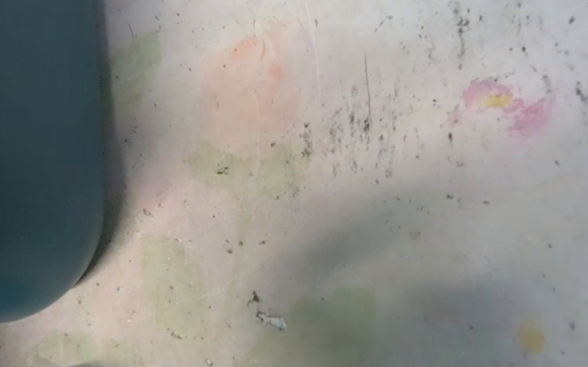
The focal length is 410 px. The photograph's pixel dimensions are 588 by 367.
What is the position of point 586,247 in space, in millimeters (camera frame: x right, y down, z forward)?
(85, 18, 122)

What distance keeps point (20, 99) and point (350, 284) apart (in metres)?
0.114

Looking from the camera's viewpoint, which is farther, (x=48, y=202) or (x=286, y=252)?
(x=286, y=252)

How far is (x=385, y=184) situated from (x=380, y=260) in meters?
0.024

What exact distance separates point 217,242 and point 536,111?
0.116 meters

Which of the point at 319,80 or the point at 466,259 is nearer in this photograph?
the point at 466,259

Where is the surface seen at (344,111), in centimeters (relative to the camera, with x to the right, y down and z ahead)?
(1.9, -2.4, 15.3)

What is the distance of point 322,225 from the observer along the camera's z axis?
145 millimetres

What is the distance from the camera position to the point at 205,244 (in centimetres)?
15.6

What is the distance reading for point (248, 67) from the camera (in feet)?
0.555

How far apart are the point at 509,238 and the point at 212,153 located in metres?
0.109

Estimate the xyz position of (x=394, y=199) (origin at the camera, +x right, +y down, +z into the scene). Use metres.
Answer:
(0.034, 0.006, 0.141)

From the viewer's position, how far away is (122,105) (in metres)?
0.183

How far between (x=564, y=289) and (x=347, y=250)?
2.52 inches

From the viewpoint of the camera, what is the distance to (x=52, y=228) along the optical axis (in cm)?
12.9

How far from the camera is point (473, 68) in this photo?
14.4 centimetres

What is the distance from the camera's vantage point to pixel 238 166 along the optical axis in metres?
0.160

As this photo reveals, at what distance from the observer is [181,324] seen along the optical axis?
15.1 cm

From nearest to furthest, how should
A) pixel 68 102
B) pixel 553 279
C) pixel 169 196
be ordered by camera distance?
1. pixel 553 279
2. pixel 68 102
3. pixel 169 196

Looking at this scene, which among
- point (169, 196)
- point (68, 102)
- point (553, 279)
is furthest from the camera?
point (169, 196)

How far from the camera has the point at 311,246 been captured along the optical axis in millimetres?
145

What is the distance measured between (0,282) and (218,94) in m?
0.098

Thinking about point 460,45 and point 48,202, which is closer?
point 48,202
